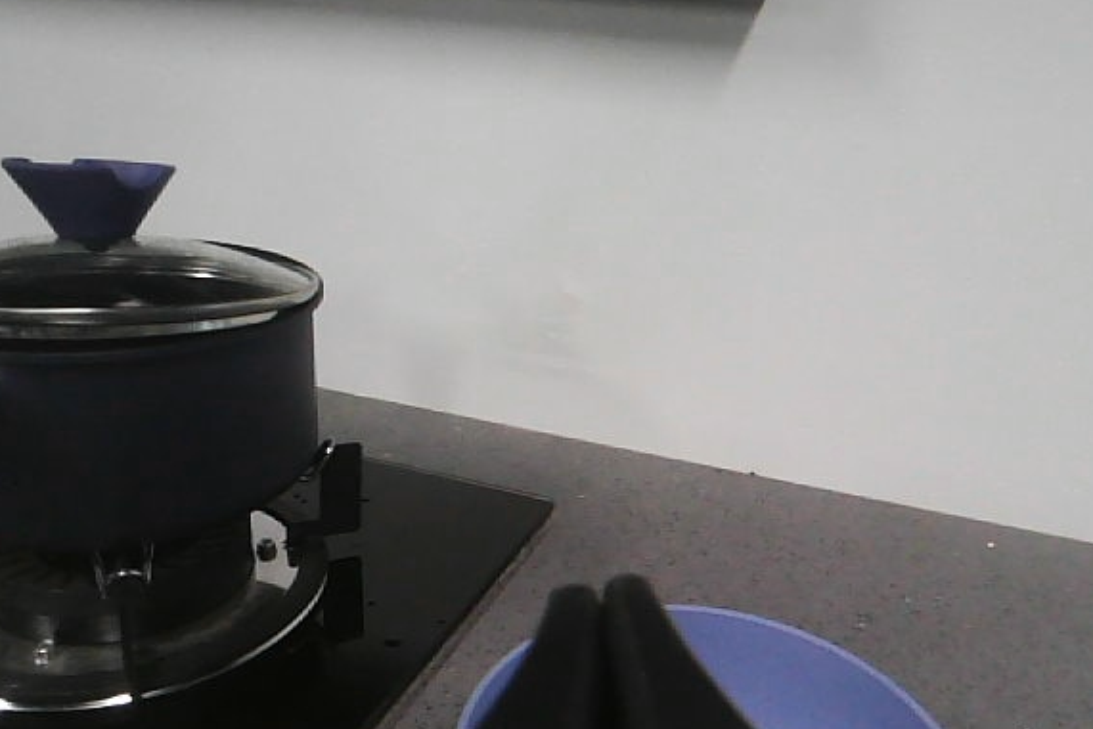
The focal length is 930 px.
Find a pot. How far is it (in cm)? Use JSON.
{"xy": [150, 362], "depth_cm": 32.7}
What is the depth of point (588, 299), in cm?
62.0
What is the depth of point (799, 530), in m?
0.555
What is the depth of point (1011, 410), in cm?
55.9
